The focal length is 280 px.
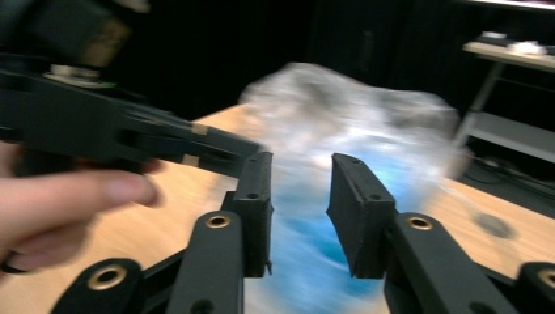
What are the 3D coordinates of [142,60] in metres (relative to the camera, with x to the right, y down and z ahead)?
(-0.621, -0.449, 1.307)

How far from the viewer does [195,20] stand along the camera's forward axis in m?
1.381

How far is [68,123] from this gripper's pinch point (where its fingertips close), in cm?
9.6

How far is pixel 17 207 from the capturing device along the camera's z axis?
0.115 meters

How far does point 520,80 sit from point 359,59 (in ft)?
2.835

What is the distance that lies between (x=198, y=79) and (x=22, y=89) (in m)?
1.516

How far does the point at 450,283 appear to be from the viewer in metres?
0.050

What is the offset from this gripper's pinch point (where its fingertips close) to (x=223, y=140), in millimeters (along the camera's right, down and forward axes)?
(-38, -18, 44)

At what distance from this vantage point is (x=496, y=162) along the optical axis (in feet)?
5.835

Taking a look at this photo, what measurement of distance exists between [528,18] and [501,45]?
1.037ft

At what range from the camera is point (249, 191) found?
77 mm

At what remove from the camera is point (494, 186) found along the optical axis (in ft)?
5.212

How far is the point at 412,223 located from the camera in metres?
0.069

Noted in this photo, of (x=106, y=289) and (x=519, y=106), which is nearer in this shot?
(x=106, y=289)

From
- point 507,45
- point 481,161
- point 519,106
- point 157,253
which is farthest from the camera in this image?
point 481,161

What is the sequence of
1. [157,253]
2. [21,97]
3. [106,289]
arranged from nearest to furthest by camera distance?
[106,289]
[21,97]
[157,253]

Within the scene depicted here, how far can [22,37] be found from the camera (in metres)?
0.120

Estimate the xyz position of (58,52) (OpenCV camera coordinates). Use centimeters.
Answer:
(-9.9, -4.8, 12.8)

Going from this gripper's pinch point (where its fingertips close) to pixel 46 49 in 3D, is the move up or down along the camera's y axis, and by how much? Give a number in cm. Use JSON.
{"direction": "up", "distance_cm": 5.7}

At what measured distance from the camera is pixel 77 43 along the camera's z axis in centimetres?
13.3

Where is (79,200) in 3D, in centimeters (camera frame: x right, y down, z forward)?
(-8.9, 1.9, 12.8)

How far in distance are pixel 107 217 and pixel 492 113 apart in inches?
79.64

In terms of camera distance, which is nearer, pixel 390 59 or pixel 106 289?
pixel 106 289

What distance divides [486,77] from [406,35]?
0.553m

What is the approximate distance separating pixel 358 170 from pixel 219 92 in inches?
65.24

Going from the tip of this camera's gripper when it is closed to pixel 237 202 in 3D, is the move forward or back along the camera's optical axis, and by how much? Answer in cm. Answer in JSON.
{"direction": "back", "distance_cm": 4.0}
